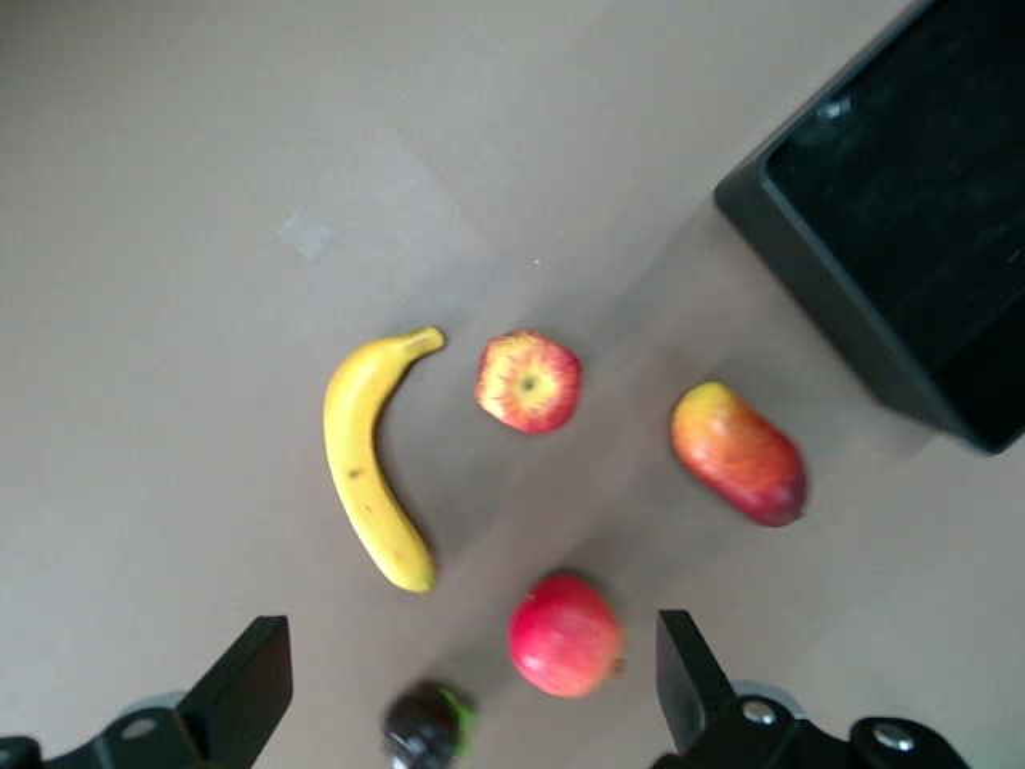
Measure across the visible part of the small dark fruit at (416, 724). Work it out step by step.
Actual size ≈ 6.8 cm
Opposite edges: (383, 724), (473, 724)
Size in the image = 473 - 383 = 90 px
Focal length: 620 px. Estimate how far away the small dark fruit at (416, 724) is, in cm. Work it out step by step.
Depth = focal length × actual size / size in the image = 620 × 6.8 / 90 = 46.8 cm
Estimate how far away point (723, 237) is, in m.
0.446
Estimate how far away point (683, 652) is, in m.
0.126
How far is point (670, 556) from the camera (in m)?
0.481
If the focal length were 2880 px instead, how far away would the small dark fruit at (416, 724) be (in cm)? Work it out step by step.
Depth = focal length × actual size / size in the image = 2880 × 6.8 / 90 = 217.6 cm
